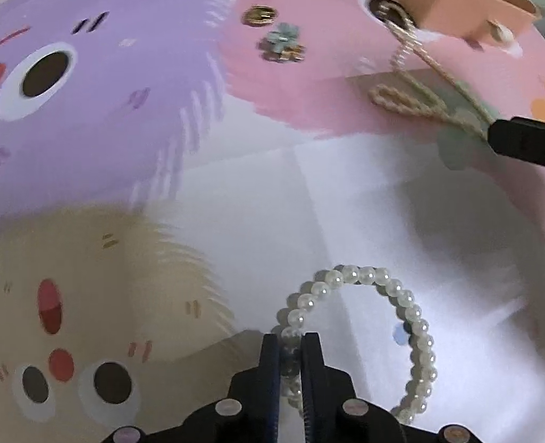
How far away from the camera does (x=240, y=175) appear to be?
0.15 metres

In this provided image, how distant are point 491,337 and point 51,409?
21.8 centimetres

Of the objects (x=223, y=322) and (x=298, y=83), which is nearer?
(x=223, y=322)

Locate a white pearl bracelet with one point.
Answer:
(413, 317)

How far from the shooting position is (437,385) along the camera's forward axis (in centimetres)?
12.3

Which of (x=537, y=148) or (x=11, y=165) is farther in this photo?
(x=11, y=165)

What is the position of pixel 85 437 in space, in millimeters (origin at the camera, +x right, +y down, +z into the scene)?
(-85, 92, 104)

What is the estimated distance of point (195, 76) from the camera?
0.534 ft

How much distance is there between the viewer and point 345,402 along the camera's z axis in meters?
0.07

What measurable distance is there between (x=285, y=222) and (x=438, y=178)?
85 mm

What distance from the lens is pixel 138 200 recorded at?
0.14m

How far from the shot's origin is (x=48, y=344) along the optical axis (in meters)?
0.12

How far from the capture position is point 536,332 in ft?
0.44

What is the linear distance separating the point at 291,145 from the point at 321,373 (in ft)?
0.34

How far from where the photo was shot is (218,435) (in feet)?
0.21

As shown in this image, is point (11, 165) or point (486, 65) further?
point (486, 65)

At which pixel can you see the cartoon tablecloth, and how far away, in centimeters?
(338, 199), 14.6 centimeters

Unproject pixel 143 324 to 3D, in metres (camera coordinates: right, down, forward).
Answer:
(-0.054, 0.041, 0.123)

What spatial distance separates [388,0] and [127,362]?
29.1 cm
